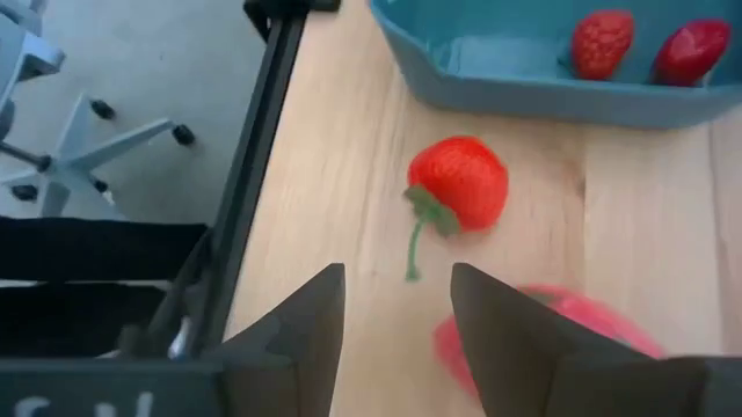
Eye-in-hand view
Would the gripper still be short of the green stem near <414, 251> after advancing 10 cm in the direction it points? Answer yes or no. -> No.
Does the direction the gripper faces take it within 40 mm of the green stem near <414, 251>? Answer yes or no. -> Yes.
